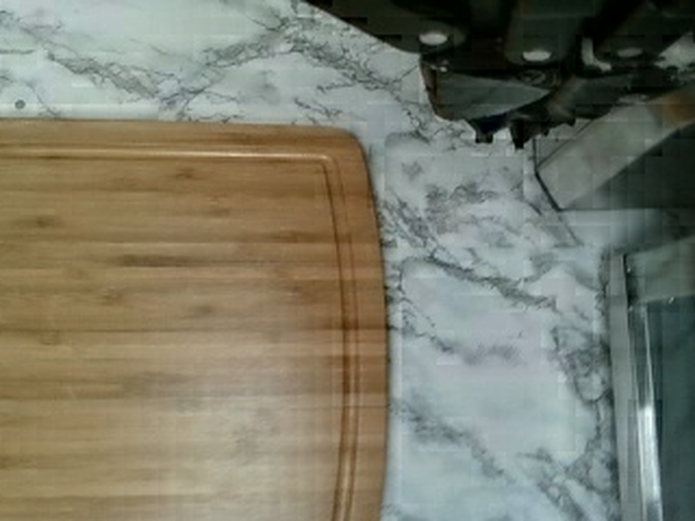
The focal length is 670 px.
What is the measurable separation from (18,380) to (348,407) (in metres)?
0.181

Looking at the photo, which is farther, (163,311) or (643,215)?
(643,215)

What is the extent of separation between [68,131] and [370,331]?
0.211 meters

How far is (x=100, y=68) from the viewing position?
42.4 centimetres

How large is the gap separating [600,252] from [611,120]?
13.3 centimetres

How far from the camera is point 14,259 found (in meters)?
0.389

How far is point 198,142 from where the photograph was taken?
40.1cm

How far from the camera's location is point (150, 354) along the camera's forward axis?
38.3cm

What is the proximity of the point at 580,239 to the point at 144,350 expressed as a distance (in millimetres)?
273

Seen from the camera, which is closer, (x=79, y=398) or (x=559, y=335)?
(x=79, y=398)

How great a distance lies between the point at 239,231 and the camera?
39.5cm

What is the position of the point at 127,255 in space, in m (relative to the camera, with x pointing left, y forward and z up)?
(0.125, 0.391, 0.003)

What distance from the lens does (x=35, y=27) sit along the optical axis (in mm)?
427

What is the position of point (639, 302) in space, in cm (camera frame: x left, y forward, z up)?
(-15.7, 35.2, -2.3)

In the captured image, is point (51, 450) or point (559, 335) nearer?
point (51, 450)

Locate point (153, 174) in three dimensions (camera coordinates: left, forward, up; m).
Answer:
(0.113, 0.398, 0.050)

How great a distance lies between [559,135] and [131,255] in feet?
0.817

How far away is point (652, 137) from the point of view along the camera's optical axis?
29.0 cm

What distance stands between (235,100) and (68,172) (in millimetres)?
107

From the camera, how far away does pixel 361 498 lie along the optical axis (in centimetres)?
37.9

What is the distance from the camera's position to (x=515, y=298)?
41.4 centimetres
